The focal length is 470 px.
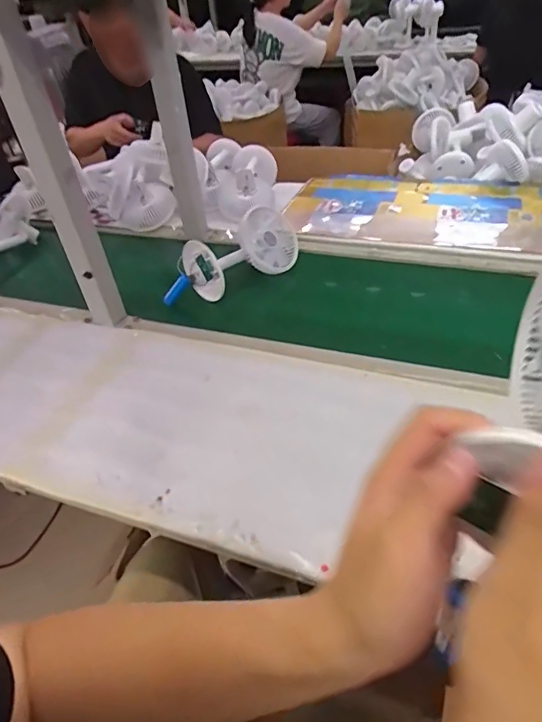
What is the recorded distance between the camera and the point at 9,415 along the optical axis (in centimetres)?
68.5

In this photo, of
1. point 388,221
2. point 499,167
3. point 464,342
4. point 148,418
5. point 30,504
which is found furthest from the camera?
point 30,504

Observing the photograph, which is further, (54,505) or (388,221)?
(54,505)

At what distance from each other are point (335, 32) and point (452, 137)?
1453 millimetres

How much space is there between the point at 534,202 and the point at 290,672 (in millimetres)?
1084

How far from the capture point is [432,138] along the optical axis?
134.4 cm

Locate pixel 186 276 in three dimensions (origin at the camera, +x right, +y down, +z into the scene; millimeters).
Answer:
(-158, -159, 885)

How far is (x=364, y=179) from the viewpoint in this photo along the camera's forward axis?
3.996 ft

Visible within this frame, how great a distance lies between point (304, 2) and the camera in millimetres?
2304

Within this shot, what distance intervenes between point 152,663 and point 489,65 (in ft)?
8.79

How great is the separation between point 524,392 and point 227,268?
26.08 inches

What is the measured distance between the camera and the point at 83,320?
2.927 ft

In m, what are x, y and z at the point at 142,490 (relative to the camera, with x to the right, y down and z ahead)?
(-0.153, 0.155, 0.562)

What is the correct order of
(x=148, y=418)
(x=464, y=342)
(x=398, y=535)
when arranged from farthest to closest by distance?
1. (x=464, y=342)
2. (x=148, y=418)
3. (x=398, y=535)

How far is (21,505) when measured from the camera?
1516mm

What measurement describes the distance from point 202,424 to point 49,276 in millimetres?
850

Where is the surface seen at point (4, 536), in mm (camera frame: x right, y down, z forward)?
(-842, 554, 1492)

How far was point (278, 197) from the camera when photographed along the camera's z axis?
1219 millimetres

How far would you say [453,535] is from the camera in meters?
0.21

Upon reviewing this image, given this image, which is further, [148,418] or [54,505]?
[54,505]

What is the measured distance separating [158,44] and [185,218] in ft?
1.34

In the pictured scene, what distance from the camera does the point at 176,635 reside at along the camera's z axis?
282 millimetres

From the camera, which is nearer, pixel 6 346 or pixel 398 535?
pixel 398 535
